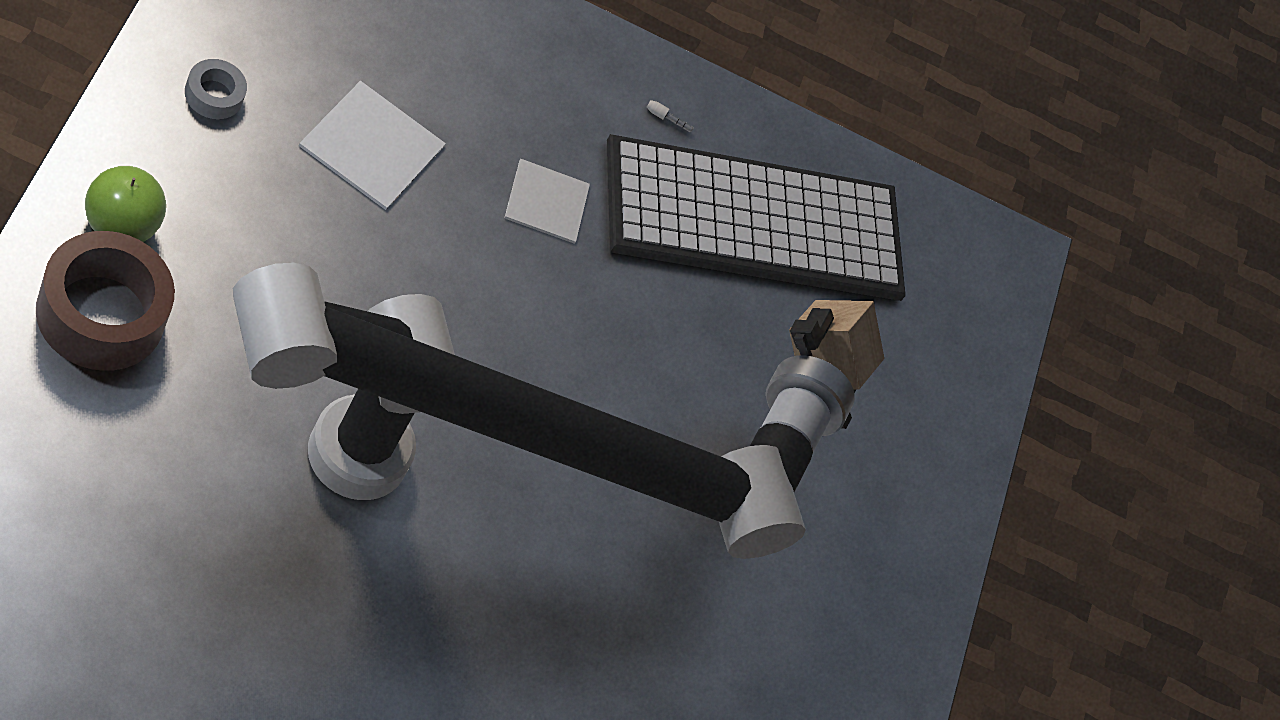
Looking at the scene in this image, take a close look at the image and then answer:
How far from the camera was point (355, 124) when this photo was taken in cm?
236.8

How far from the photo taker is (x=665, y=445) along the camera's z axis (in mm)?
2076

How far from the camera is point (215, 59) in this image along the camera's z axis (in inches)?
91.84

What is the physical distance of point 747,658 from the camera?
2.23 m

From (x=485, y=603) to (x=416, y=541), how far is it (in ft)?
0.26

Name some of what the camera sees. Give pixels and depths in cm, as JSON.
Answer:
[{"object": "keyboard", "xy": [753, 218], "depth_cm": 245.8}, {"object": "tile", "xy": [372, 145], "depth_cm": 236.3}]

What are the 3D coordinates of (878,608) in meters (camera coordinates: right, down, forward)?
(0.216, 0.225, 2.302)

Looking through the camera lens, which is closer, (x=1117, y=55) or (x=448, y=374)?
(x=448, y=374)

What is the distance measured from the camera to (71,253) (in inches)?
84.49

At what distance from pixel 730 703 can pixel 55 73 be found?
150.3 cm

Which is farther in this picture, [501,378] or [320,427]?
[320,427]

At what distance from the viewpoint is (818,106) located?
12.083 feet

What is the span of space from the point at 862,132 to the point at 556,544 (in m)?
1.59

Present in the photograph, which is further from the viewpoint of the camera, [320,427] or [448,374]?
[320,427]

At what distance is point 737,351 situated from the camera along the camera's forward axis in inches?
94.20

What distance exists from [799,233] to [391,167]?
404 mm

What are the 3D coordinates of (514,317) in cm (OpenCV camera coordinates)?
(-11.5, -3.9, 232.6)

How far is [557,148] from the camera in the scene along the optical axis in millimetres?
2441
